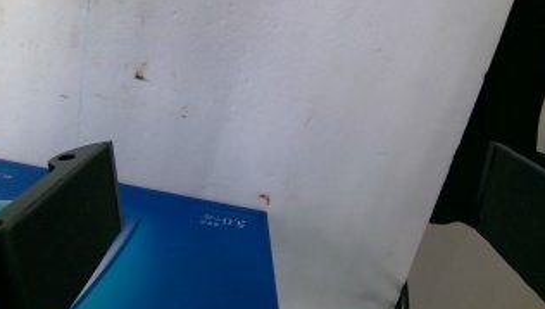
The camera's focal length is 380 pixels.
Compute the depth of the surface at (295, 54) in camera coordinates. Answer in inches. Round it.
11 in.
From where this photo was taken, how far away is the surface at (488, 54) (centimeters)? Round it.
The surface at (488, 54) sits about 29 cm away.
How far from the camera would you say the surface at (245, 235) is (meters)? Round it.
Roughly 0.26 m from the viewpoint.
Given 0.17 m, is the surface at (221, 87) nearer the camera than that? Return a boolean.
false
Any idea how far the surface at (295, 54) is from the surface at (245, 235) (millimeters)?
About 135 mm.
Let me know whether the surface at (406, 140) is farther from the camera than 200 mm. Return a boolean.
true
